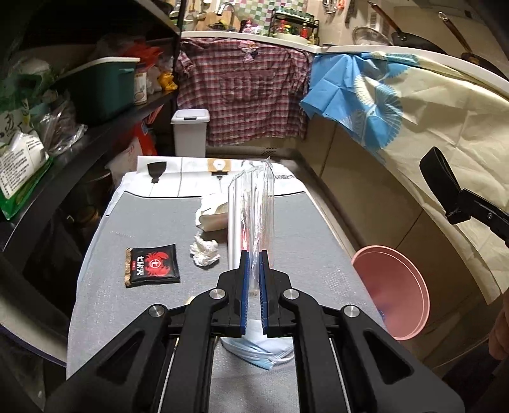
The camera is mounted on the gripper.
Width-wise, the crumpled tissue at (205, 252) comes in at 5.1 cm.
Ranking the black crab sachet at (153, 265) and the white lidded bin at (190, 131) by depth, the farther comes out as the white lidded bin.
The grey table at (105, 285) and the pink basin at (394, 292) are 65.5 cm apart.
